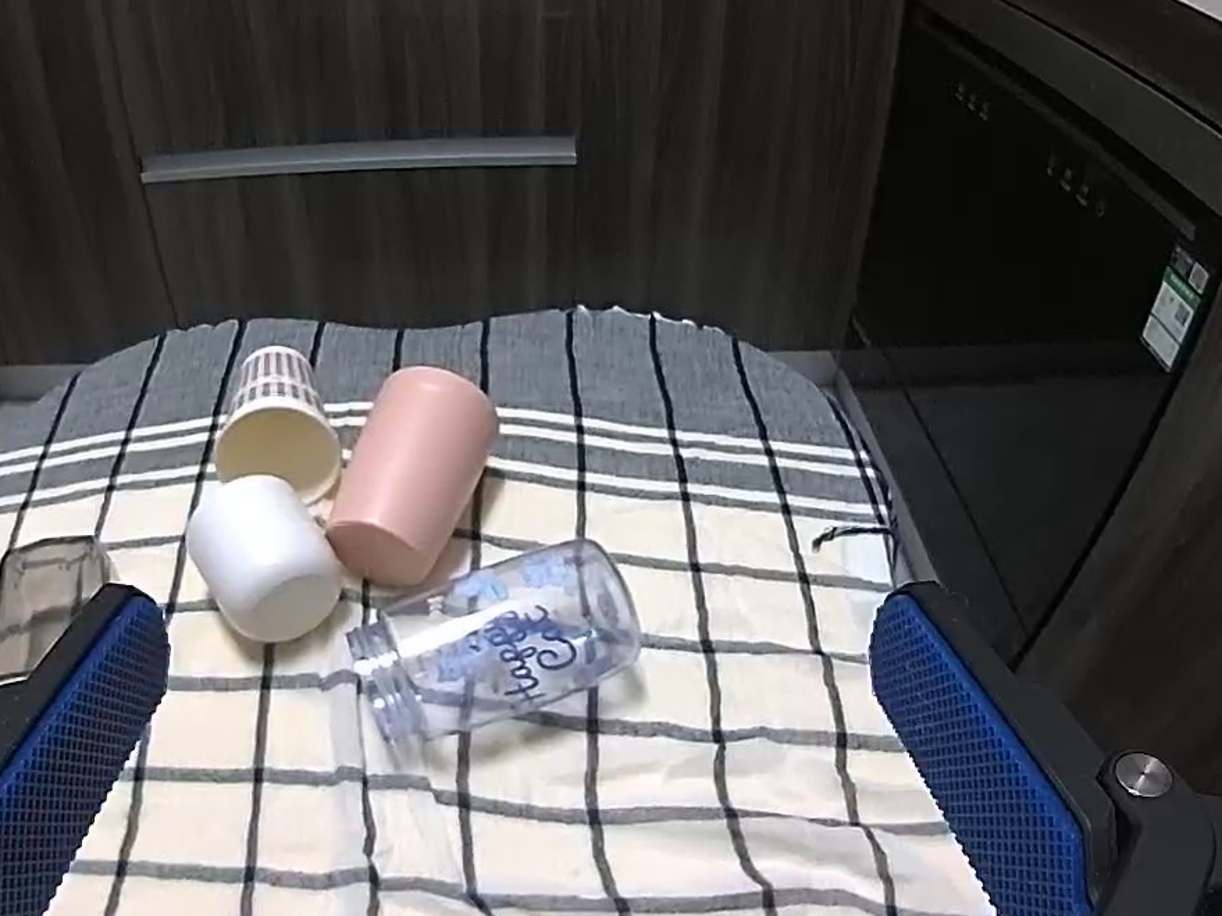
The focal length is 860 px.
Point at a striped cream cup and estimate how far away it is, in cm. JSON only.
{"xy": [277, 431], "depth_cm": 47.0}
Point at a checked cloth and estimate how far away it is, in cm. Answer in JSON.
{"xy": [506, 894], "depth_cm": 30.3}
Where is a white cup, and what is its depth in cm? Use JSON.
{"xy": [263, 556], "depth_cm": 38.8}
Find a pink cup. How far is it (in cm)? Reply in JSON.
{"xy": [412, 452], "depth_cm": 44.6}
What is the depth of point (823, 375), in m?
1.271
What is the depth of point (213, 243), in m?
1.146
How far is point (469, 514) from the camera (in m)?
0.489
